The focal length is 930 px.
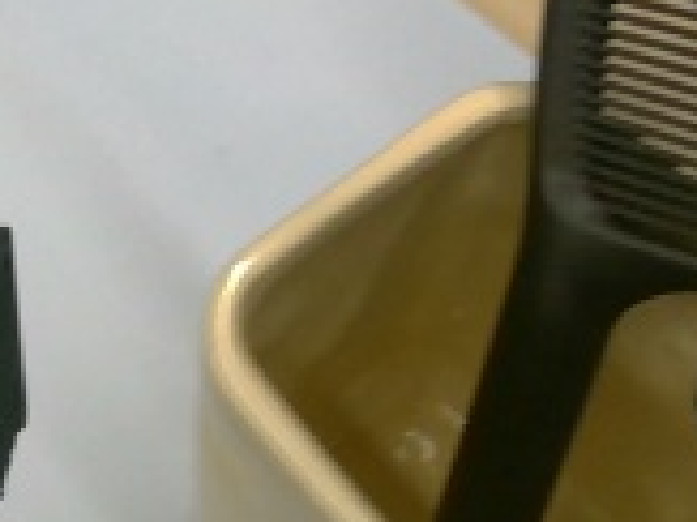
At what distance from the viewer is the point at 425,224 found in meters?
0.171

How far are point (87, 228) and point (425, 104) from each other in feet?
0.372

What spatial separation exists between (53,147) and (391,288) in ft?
0.432

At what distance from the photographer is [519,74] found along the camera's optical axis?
312 mm

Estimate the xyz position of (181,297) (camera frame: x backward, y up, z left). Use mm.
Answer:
(-250, -10, 45)

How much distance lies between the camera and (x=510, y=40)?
1.051 ft

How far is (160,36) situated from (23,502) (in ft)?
0.508

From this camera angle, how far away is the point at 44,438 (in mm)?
224

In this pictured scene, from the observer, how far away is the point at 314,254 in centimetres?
13.9

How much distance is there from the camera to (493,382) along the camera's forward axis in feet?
0.495

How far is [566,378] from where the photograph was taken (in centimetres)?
14.6

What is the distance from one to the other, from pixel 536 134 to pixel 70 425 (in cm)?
14.8

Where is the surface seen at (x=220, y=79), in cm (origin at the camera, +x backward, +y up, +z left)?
(-29.2, 5.8, 4.1)

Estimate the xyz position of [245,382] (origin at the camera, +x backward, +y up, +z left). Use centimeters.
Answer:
(-12.2, -1.6, 1.4)

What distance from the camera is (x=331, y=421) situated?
0.227 meters

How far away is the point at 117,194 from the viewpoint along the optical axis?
0.264m

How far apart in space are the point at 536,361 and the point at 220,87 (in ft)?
0.574

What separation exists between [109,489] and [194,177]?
0.311ft
